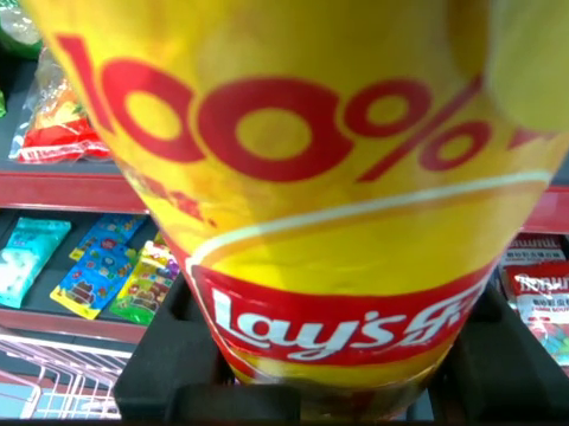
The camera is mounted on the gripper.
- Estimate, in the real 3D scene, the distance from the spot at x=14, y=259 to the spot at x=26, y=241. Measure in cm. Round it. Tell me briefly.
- 5 cm
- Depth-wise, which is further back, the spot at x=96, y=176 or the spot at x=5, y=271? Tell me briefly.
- My answer is the spot at x=5, y=271.
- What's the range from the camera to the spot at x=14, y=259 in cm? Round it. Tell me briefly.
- It's roughly 80 cm from the lens.
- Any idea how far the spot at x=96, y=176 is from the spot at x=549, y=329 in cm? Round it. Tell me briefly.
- Looks like 65 cm.
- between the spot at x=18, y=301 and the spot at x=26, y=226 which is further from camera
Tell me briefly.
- I think the spot at x=26, y=226.
